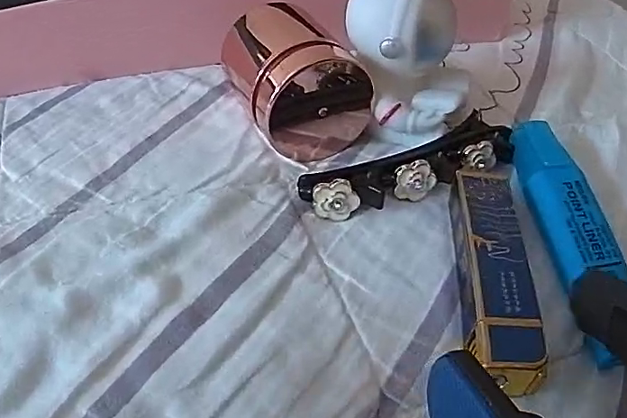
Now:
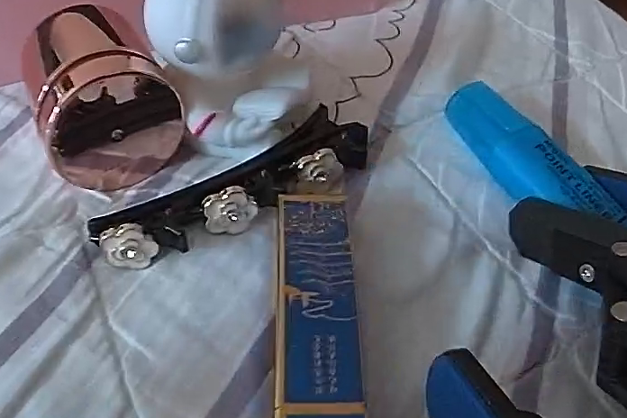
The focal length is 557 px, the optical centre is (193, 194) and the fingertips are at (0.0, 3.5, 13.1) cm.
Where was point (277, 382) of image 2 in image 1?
[477, 302]
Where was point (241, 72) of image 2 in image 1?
[420, 73]
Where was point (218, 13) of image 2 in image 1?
[416, 21]
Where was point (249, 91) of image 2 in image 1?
[422, 90]
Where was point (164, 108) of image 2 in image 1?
[360, 96]
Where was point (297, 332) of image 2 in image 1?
[487, 268]
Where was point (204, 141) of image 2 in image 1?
[386, 128]
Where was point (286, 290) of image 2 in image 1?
[474, 238]
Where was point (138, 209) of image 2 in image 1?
[341, 171]
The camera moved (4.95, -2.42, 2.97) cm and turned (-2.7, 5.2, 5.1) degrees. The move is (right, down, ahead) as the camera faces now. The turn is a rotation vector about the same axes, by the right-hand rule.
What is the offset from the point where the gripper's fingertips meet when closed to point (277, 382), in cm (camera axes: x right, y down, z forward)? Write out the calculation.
Same point in image 1: (477, 302)
Lens distortion: too large to triangulate
Depth by eye ~ 11.5 cm
Right of the camera ~ 1.8 cm
Down from the camera ~ 4.1 cm
From the fingertips = (right, down, depth) - fingertips = (1.8, 4.1, 11.5) - (0.0, 3.5, 13.1) = (1.8, 0.6, -1.6) cm
Between the fingers? yes
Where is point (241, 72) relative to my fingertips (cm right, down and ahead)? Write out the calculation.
Same point in image 1: (420, 73)
Lens distortion: too large to triangulate
Depth by eye ~ 16.8 cm
Right of the camera = (x - centre x) * depth / focal length = (241 - 193) * 16.8 / 557 = 1.4 cm
Down from the camera = (y - centre y) * depth / focal length = (72 - 194) * 16.8 / 557 = -3.7 cm
From the fingertips = (right, down, depth) - fingertips = (1.4, -3.7, 16.8) - (0.0, 3.5, 13.1) = (1.4, -7.2, 3.7) cm
Between the fingers? no
